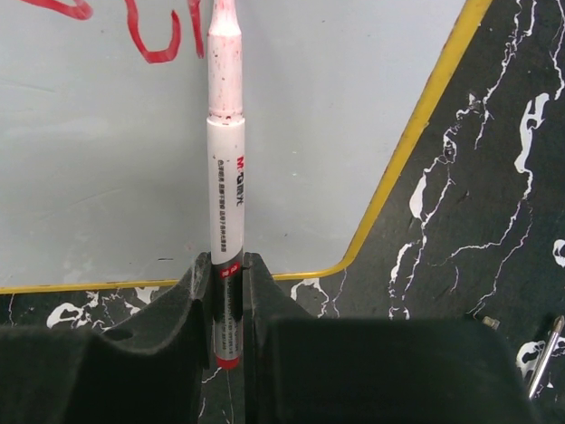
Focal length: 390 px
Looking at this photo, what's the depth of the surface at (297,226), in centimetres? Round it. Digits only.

17

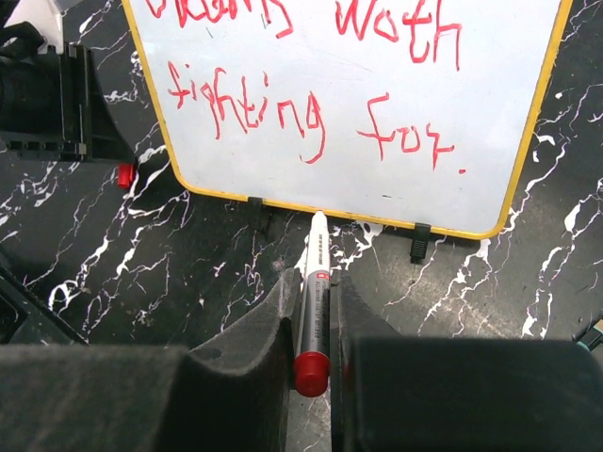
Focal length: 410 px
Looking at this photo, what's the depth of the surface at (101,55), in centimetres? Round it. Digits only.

52

